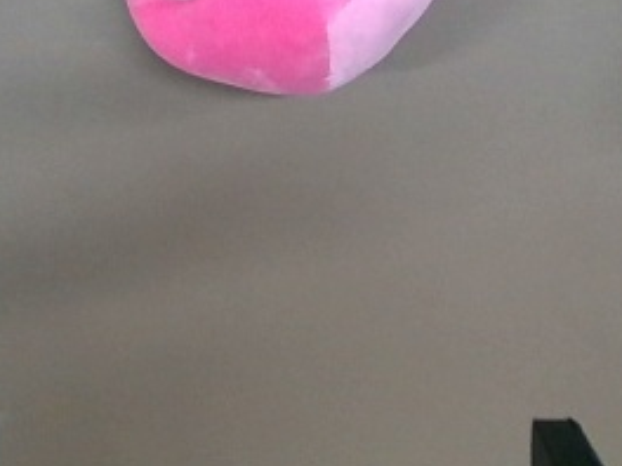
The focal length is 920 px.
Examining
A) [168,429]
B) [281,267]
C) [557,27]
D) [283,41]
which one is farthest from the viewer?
[168,429]

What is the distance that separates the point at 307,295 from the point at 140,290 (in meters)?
0.119

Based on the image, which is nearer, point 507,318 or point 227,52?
point 227,52

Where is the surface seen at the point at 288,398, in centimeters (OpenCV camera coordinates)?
(-1.6, 11.9, 68.9)

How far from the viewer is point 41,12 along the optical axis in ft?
1.934

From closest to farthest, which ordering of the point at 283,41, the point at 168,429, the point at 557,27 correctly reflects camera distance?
the point at 283,41
the point at 557,27
the point at 168,429

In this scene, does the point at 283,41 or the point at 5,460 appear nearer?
the point at 283,41

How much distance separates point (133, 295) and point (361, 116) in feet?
0.680

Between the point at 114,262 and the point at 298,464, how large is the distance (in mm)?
207

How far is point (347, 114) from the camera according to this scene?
613 mm

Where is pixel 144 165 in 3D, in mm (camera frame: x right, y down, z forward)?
(-114, -47, 627)

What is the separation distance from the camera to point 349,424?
697 millimetres

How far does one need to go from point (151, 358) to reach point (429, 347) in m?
0.201

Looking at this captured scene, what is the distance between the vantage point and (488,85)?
1.984 ft

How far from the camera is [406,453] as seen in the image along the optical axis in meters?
0.705

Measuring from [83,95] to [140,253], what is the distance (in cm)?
11.8

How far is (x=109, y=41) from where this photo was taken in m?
0.596

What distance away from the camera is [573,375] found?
0.681 metres

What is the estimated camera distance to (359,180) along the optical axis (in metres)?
0.629

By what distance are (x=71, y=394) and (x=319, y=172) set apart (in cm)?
24.8

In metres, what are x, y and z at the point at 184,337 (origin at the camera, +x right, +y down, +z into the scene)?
(-0.090, 0.073, 0.673)

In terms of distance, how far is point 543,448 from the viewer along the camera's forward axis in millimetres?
143

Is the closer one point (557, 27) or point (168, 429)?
point (557, 27)
